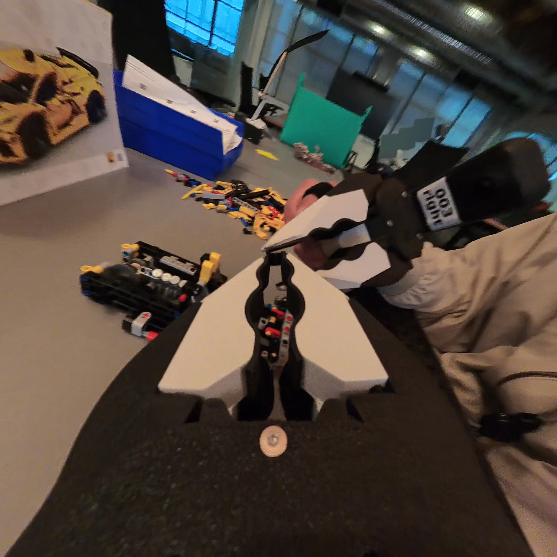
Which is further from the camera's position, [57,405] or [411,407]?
[57,405]

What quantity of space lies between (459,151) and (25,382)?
1429 mm

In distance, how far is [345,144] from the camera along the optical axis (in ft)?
4.21

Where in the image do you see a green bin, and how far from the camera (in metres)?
[319,126], 1.248 metres

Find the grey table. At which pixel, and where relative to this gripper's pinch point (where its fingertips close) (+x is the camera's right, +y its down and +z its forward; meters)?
[60, 361], offset (-0.153, 0.073, 0.011)

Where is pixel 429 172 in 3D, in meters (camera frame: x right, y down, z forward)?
(0.721, -0.506, 1.115)

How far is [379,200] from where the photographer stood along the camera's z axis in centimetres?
19.2

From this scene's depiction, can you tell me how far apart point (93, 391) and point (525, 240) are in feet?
1.72

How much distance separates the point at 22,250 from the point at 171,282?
0.473ft

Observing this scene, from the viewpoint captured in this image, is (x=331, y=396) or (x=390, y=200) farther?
(x=390, y=200)

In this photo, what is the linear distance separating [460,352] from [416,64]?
6895 millimetres

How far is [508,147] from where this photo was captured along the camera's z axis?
141 mm

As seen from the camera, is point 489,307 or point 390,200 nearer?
point 390,200

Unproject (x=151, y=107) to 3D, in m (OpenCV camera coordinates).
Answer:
(-0.232, -0.313, 0.428)

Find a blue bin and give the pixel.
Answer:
[168, 132]

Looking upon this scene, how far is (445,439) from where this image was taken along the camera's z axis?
54mm

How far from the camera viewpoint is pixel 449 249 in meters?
2.45

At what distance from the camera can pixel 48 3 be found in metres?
0.24

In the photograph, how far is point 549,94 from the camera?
13.282 ft

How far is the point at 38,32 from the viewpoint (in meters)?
0.24
